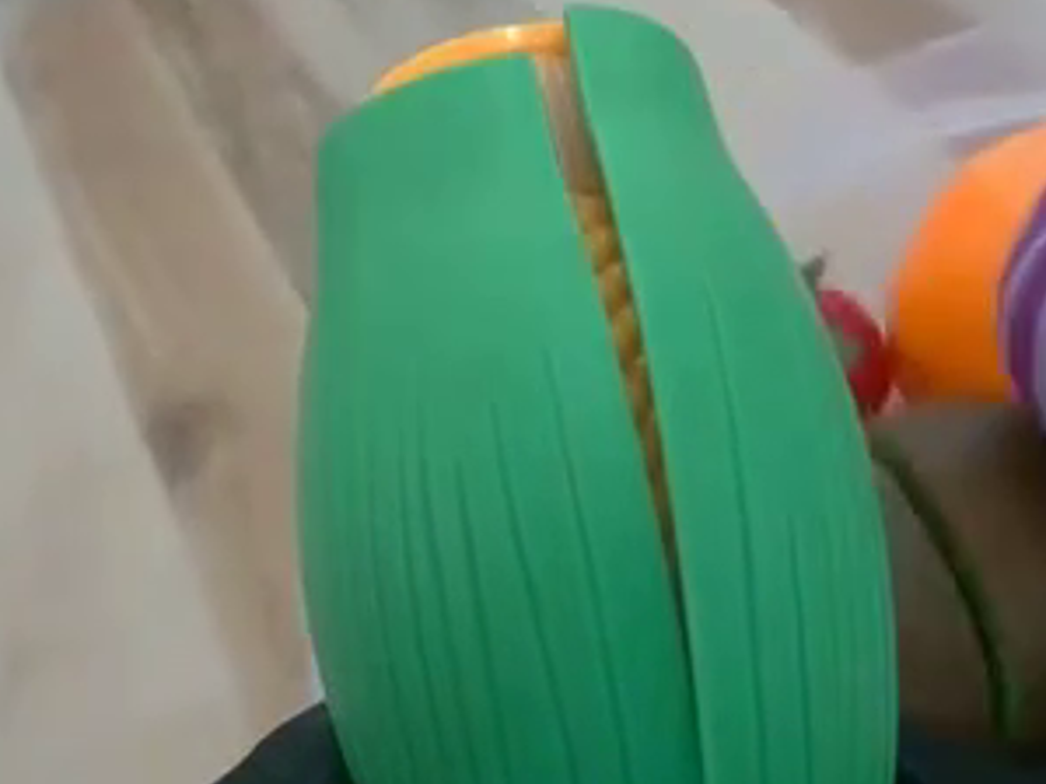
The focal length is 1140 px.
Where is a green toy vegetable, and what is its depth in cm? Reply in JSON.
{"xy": [592, 533], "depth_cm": 7.2}
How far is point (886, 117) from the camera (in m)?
0.242
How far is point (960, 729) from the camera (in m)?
0.127
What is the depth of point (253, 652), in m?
0.208
